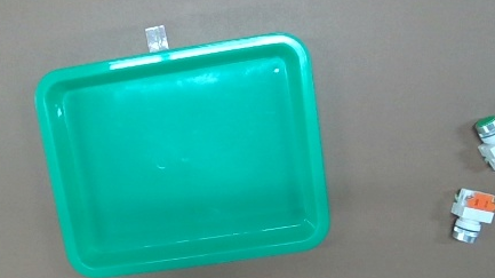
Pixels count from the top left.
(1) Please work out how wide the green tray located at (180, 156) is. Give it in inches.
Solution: 13.2 in, roughly.
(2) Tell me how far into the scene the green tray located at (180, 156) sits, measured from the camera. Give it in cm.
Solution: The camera is 56.5 cm from the green tray located at (180, 156).
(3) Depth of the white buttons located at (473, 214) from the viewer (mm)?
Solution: About 548 mm from the camera.
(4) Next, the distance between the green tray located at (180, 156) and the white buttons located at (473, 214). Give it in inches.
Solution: It comes to 14.7 in.
